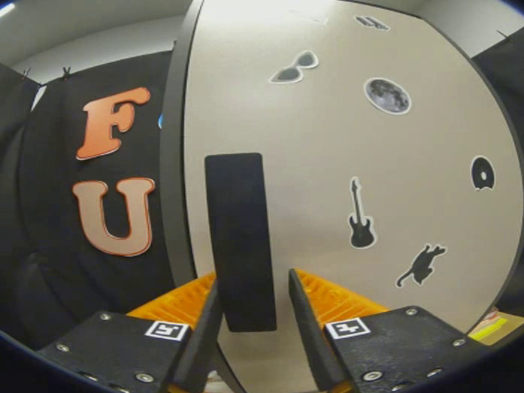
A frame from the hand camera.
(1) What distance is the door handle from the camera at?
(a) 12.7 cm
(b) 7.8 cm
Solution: a
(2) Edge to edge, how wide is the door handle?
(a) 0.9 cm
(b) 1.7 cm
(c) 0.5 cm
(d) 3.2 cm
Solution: d
